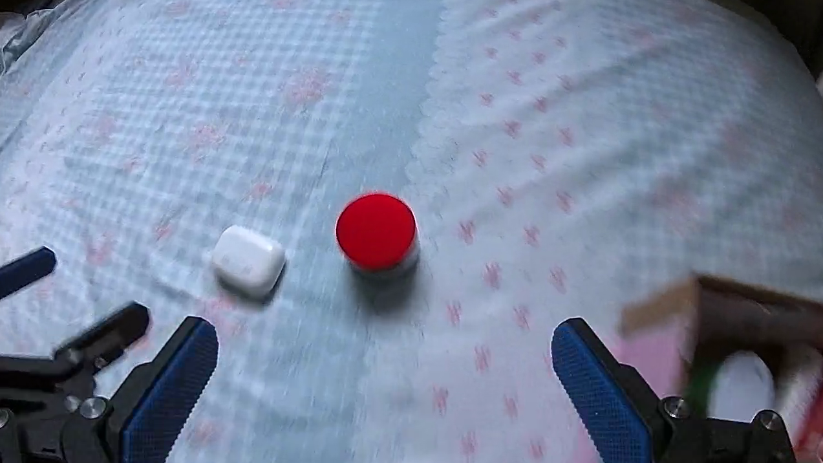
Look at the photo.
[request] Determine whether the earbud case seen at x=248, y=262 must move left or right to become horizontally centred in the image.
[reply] right
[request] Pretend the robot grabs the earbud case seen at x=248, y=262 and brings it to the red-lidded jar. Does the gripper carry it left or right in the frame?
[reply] right
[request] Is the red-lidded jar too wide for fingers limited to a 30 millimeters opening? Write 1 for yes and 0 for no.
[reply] 1
